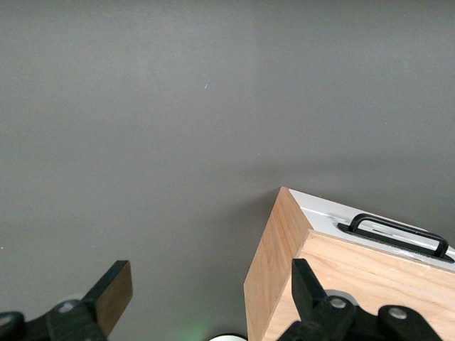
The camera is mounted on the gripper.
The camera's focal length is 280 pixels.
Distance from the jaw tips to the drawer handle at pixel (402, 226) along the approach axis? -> Approximately 26.5 cm.
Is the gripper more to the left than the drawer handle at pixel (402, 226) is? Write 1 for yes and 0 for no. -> 1
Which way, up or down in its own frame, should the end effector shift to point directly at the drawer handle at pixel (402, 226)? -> Down.
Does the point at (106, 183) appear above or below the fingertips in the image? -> Above.
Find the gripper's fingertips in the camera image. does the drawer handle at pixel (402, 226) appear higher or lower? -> Higher.
